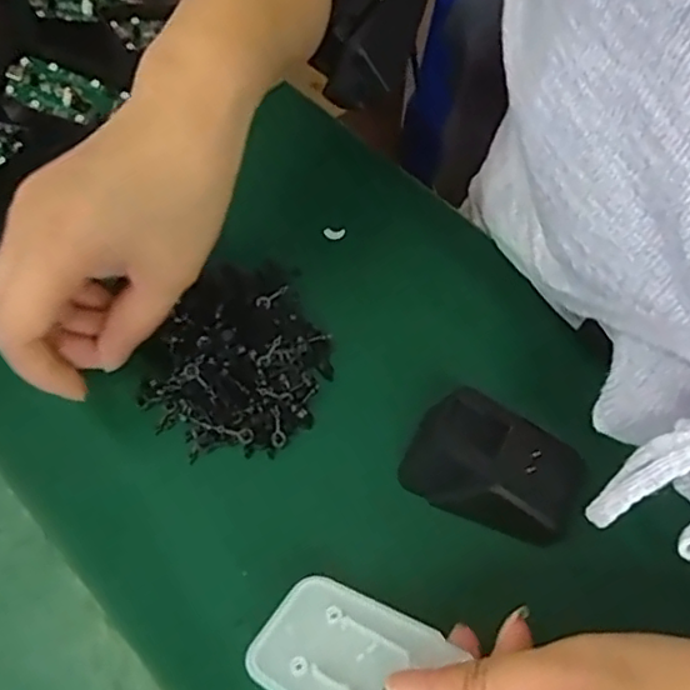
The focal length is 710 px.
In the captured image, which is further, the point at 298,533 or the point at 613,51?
the point at 298,533

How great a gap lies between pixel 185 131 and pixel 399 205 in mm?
140

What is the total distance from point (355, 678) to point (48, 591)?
5.10 inches

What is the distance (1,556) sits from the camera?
275 mm

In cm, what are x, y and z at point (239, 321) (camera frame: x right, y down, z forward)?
(-4.8, -1.0, 32.6)

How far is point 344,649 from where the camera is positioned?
8.91 inches

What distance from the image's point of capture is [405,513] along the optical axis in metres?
0.309

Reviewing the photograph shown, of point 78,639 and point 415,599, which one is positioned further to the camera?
point 415,599

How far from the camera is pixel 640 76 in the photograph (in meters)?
0.179

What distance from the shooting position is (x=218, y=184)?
0.903 ft

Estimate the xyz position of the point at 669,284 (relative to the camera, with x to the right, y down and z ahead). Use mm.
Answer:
(86, -16, 191)

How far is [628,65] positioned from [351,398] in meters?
0.191

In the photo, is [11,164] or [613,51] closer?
[613,51]

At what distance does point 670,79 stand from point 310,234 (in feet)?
0.693

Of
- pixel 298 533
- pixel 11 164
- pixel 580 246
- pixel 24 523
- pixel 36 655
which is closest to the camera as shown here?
pixel 580 246

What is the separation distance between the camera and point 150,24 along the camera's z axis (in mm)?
403

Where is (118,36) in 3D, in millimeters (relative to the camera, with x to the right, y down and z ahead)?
(-121, -164, 392)

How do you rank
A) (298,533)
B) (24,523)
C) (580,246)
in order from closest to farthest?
1. (580,246)
2. (24,523)
3. (298,533)

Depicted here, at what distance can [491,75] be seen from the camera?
79.6 cm

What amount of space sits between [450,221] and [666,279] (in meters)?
0.190

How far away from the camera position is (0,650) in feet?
0.838

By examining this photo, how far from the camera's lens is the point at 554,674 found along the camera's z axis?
0.186 m

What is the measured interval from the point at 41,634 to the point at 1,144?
0.243 metres
